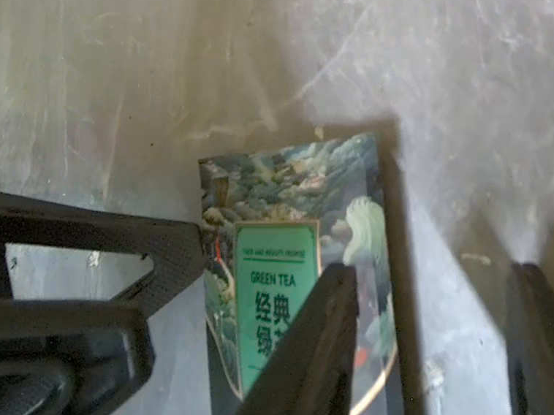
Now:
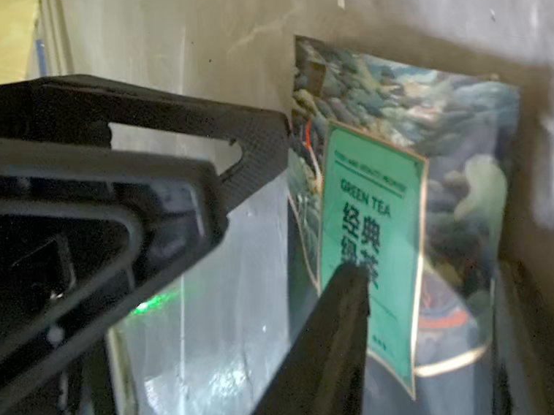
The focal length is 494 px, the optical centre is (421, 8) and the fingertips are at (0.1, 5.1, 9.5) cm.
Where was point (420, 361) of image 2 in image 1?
out of view
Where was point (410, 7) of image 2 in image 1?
[398, 162]
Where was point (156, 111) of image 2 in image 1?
[62, 229]
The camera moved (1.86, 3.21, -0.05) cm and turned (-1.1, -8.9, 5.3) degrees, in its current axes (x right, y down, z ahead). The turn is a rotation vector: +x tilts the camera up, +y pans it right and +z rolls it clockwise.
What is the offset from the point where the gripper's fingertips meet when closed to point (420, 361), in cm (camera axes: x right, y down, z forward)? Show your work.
Same point in image 1: out of view, so can't triangulate
Depth by eye ≈ 10.9 cm
Right of the camera ≈ 0.0 cm
Down from the camera ≈ 7.3 cm
Offset = (right, down, depth) - fingertips = (0.0, 7.3, 10.9) - (0.1, 5.1, 9.5) = (-0.1, 2.2, 1.4) cm
If I closed now, would that point be between the fingertips? no
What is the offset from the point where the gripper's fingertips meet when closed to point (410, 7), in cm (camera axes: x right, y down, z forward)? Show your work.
Same point in image 1: (398, 162)
Lens distortion: small
Corrected for the turn = (398, 162) rotated by (1.1, 8.9, -5.3) degrees = (489, 151)
Shift in y = 151 - 7 = 144 px
Pixels from centre = 151 - 8 = 143 px
Depth = (focal length * move down - pixels from centre * move ahead) / shift = (494 * 3.21 - 143 * (-0.05)) / 144 = (1585.74 - (-7.15)) / 144 = 1592.89 / 144 = 11.1 cm
Right of the camera = (x - centre x) * depth / focal length = (410 - 421) * 11.1 / 494 = -0.2 cm
Down from the camera = (y - centre y) * depth / focal length = (7 - 8) * 11.1 / 494 = 0.0 cm
Offset = (right, down, depth) - fingertips = (-0.2, 0.0, 11.1) - (0.1, 5.1, 9.5) = (-0.3, -5.1, 1.6) cm
If I closed now, would that point be between the fingertips? no
